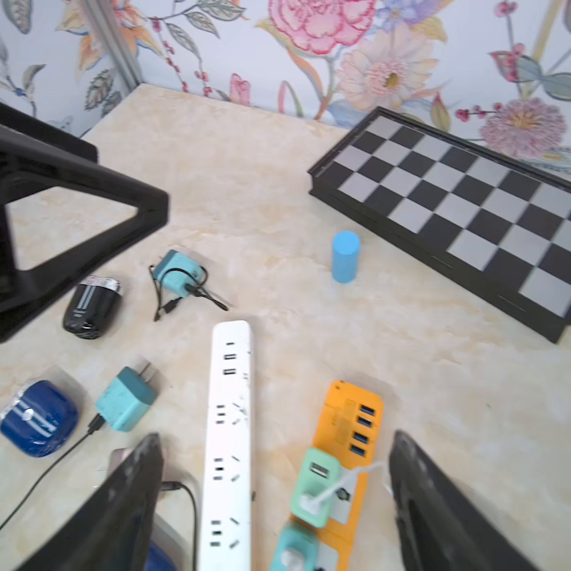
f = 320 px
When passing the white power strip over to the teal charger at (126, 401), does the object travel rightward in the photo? no
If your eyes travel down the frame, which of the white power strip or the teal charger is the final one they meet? the white power strip
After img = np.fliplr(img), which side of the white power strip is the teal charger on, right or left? right
